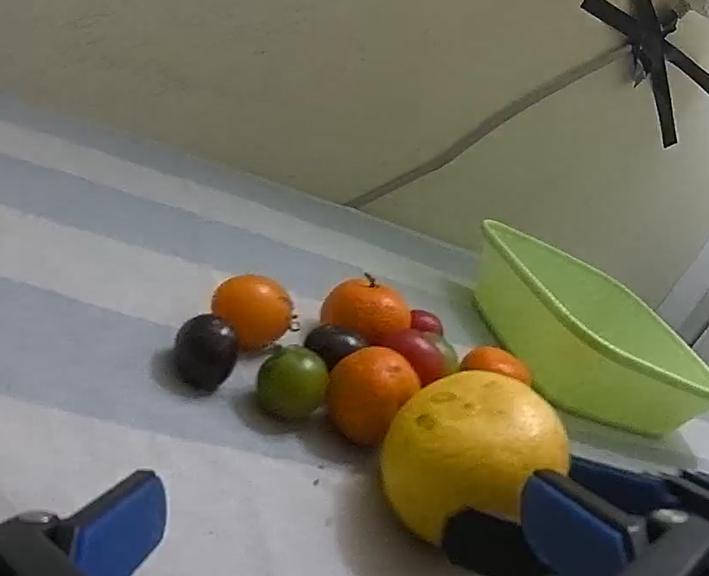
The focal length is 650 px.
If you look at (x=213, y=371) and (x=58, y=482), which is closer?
(x=58, y=482)

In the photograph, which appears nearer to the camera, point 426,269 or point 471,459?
point 471,459

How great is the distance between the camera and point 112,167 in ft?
1.212

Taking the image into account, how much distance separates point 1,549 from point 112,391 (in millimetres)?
133

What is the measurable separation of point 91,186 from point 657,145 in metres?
0.540

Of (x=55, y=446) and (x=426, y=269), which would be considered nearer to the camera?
(x=55, y=446)

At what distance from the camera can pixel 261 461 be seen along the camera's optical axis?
0.713 feet

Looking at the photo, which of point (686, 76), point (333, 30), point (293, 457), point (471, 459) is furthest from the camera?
point (686, 76)

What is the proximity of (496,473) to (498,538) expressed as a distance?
0.073 feet

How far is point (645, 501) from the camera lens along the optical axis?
0.205 meters

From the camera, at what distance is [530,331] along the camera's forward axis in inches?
14.92

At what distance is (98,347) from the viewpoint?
225mm

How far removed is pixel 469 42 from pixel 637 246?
12.97 inches

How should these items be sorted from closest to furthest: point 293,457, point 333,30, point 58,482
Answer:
point 58,482 → point 293,457 → point 333,30

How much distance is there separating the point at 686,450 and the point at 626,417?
8.9 cm

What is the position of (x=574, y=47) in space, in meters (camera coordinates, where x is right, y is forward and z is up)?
(0.193, 0.518, 0.214)

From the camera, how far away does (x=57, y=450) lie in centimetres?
17.5

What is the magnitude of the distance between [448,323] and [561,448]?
201 millimetres

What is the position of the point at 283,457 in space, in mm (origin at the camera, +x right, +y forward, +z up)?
(-25, 224, -60)

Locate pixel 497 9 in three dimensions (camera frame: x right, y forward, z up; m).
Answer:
(0.116, 0.481, 0.227)

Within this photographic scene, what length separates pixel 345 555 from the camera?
197 mm

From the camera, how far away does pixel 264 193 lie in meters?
0.463

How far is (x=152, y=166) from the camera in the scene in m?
0.405
